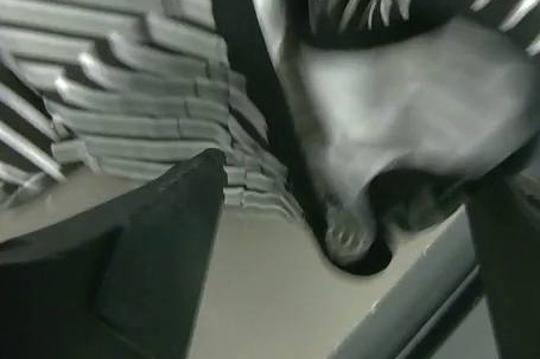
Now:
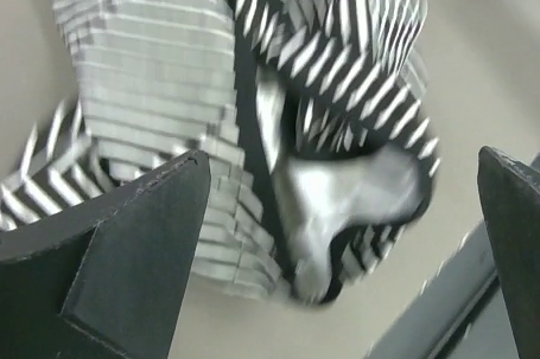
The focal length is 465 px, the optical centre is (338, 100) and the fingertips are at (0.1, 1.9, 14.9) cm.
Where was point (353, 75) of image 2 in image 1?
out of view
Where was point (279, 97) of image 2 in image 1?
out of view
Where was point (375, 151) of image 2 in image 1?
[441, 25]
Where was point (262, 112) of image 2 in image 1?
out of view
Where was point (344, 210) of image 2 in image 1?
[390, 129]
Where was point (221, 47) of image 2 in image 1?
out of view
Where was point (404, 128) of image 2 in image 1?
out of view
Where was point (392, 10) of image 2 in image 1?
out of view
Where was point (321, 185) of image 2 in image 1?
[351, 86]
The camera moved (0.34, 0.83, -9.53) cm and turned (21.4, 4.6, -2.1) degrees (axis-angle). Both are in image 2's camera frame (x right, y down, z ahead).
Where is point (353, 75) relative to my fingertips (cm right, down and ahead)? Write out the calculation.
Match in image 1: out of view, so can't triangulate
Estimated depth ≈ 23.7 cm
Right of the camera = (x − centre x) × depth / focal length = (353 − 338) × 23.7 / 465 = 0.8 cm
Down from the camera = (y − centre y) × depth / focal length = (75 − 100) × 23.7 / 465 = -1.3 cm
From the fingertips = (right, down, depth) − fingertips = (0.8, -1.3, 23.7) − (0.1, 1.9, 14.9) = (0.7, -3.2, 8.8) cm
Is that point where the fingertips would close? no
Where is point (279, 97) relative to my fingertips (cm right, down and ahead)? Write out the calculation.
Match in image 1: out of view, so can't triangulate
Estimated depth ≈ 24.2 cm
Right of the camera = (x − centre x) × depth / focal length = (279 − 338) × 24.2 / 465 = -3.1 cm
Down from the camera = (y − centre y) × depth / focal length = (97 − 100) × 24.2 / 465 = -0.2 cm
From the fingertips = (right, down, depth) − fingertips = (-3.1, -0.2, 24.2) − (0.1, 1.9, 14.9) = (-3.2, -2.1, 9.3) cm
Is that point where the fingertips would close? no
